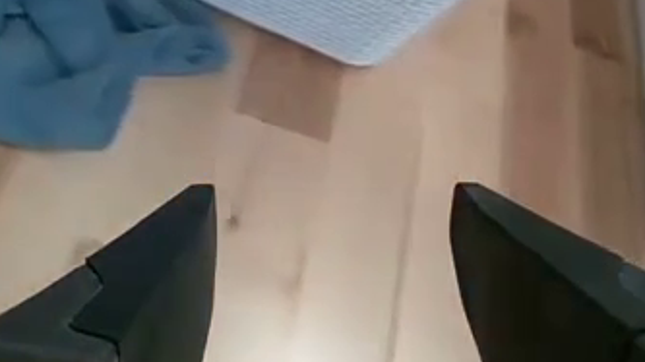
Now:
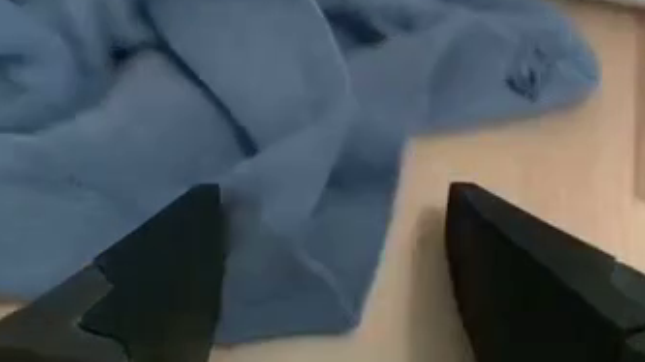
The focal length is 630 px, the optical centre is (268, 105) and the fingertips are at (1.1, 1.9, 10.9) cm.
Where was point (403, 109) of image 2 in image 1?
[138, 63]
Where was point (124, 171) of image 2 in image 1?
[8, 78]
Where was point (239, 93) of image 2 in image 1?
[65, 47]
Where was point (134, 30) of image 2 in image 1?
[15, 8]
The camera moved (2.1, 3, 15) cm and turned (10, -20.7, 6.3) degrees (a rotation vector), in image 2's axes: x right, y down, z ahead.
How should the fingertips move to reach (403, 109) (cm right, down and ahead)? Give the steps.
Match in image 1: (138, 63)
Lens distortion: small
Without the rotation = (138, 63) rotated by (-10, 20.7, -6.3) degrees = (371, 176)
Shift in y = 176 - 109 = 67 px
Pixels from centre = 176 - 105 = 71 px
Depth = (focal length * move down - pixels from centre * move ahead) / shift = (630 * 3 - 71 * 15) / 67 = (1890 - 1065) / 67 = 825 / 67 = 12.3 cm
Right of the camera = (x - centre x) * depth / focal length = (403 - 268) * 12.3 / 630 = 2.6 cm
Down from the camera = (y - centre y) * depth / focal length = (109 - 105) * 12.3 / 630 = 0.1 cm
Offset = (right, down, depth) - fingertips = (2.6, 0.1, 12.3) - (1.1, 1.9, 10.9) = (1.5, -1.8, 1.4) cm
Is that point where the fingertips would close? no
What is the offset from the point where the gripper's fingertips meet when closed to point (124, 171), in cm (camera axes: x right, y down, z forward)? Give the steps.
Match in image 1: (8, 78)
Lens distortion: small
Without the rotation = (8, 78) rotated by (-10, 20.7, -6.3) degrees = (252, 202)
Shift in x = 252 - 124 = 128 px
Pixels from centre = 252 - 268 = -16 px
Depth = (focal length * move right - pixels from centre * move ahead) / shift = (630 * 2.1 - (-16) * 15) / 128 = (1323 - (-240)) / 128 = 1563 / 128 = 12.2 cm
Right of the camera = (x - centre x) * depth / focal length = (124 - 268) * 12.2 / 630 = -2.8 cm
Down from the camera = (y - centre y) * depth / focal length = (171 - 105) * 12.2 / 630 = 1.3 cm
Offset = (right, down, depth) - fingertips = (-2.8, 1.3, 12.2) - (1.1, 1.9, 10.9) = (-3.9, -0.6, 1.3) cm
Is that point where the fingertips would close? maybe
